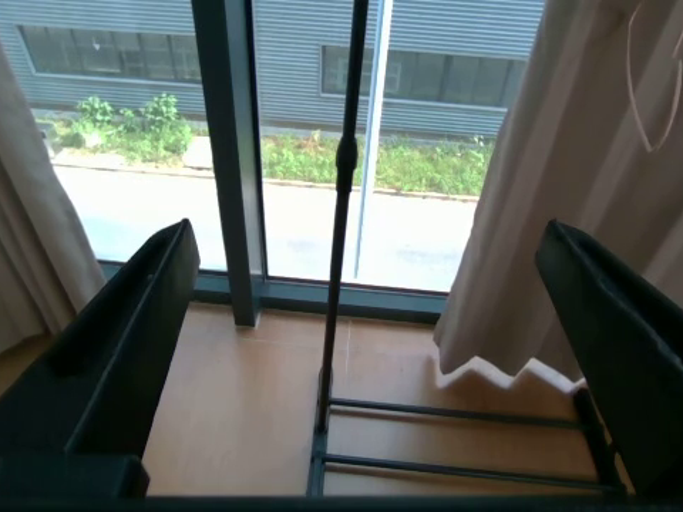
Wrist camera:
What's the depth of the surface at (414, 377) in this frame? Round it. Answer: 1.4 m
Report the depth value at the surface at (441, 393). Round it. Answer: 1.3 m
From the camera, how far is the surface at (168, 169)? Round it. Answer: 1.2 m
